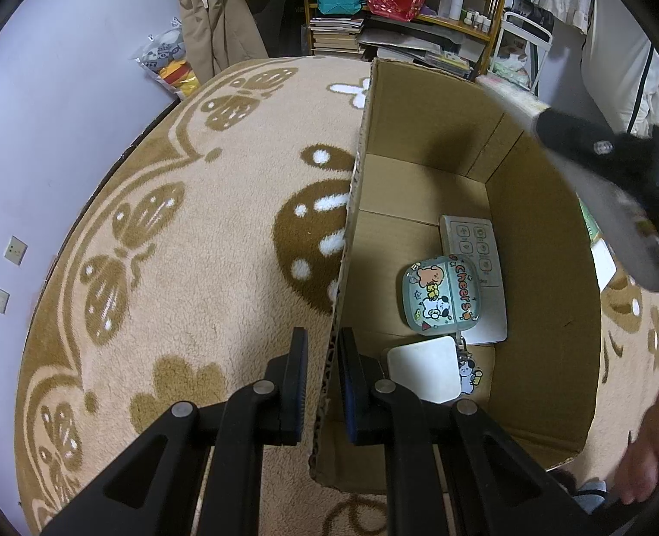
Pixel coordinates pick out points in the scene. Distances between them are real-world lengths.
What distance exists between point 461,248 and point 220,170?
0.24 m

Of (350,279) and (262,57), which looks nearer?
(350,279)

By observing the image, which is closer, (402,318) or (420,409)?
(420,409)

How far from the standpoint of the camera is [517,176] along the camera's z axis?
6.85 inches

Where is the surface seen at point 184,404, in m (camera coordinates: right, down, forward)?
(-0.043, 0.041, 0.064)

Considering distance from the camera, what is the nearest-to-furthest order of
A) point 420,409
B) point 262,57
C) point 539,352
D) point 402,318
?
1. point 420,409
2. point 539,352
3. point 402,318
4. point 262,57

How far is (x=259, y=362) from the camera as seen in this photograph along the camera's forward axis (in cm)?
17.7

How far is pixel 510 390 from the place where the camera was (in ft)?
0.48

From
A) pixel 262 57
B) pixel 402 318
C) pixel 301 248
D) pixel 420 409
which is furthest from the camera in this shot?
pixel 262 57

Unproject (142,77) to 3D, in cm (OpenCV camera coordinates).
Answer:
(-72.5, -74.7, 63.8)

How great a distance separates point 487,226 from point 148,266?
1.006 ft

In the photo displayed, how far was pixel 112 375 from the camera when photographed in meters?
0.17

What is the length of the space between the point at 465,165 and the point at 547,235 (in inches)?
4.59

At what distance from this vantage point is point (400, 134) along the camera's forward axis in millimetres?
206

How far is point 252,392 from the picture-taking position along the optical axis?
0.07 m

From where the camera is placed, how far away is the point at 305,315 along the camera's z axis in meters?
0.19

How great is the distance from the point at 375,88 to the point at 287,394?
0.645 feet

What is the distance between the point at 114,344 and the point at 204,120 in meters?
0.30

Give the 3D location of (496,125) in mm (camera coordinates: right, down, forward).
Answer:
(139, -116, 164)

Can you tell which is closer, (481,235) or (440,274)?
(440,274)

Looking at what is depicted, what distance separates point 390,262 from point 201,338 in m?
0.16

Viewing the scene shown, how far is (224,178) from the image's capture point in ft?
0.80

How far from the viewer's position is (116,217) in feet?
0.78
